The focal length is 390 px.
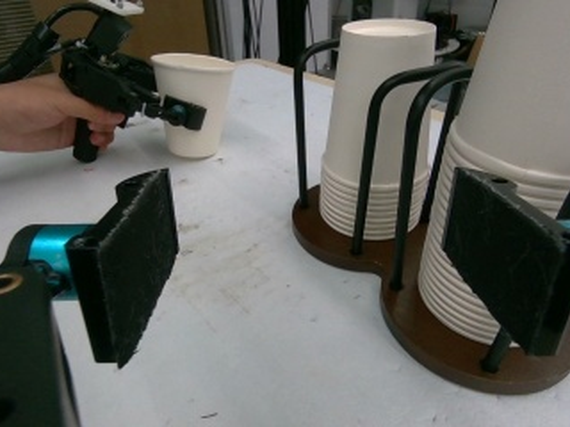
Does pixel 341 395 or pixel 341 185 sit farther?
pixel 341 185

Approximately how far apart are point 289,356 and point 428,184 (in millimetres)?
153

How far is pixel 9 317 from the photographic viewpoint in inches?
2.26

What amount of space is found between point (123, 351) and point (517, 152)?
0.150 metres

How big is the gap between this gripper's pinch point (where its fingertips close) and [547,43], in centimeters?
10.5

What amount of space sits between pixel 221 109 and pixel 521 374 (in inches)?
12.82

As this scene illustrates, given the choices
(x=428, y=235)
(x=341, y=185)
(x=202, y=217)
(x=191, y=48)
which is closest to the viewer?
(x=428, y=235)

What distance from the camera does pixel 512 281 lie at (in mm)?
84

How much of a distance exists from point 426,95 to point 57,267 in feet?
0.526

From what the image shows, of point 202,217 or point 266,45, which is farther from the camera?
point 266,45

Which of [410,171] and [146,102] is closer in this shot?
[410,171]

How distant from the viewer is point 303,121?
0.868 feet

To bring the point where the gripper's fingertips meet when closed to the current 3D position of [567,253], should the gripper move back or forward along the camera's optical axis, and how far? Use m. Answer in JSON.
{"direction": "back", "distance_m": 0.043}

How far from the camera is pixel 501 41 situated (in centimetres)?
14.6

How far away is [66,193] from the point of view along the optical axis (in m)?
0.362

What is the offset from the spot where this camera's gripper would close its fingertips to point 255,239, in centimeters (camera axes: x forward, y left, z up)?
(18.2, 3.0, -1.3)

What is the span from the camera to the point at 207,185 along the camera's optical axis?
36.1 centimetres

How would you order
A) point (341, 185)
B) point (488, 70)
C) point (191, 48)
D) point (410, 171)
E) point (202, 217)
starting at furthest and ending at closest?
point (191, 48), point (202, 217), point (341, 185), point (410, 171), point (488, 70)

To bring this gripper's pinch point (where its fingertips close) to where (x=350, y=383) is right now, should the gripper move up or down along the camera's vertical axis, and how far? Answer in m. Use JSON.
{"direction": "down", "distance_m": 0.081}

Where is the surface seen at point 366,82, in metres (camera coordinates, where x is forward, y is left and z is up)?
(0.218, -0.046, 0.074)

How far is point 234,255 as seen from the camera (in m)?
0.281

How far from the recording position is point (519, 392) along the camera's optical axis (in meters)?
0.188

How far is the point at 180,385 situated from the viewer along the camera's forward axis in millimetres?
200

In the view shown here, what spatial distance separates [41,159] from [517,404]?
47.3 cm

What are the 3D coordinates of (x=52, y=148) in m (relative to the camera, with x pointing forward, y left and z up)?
(0.379, 0.231, 0.065)

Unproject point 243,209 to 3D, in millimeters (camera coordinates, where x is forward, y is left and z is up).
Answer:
(328, 36, 4)

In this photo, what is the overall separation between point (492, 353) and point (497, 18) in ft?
0.485
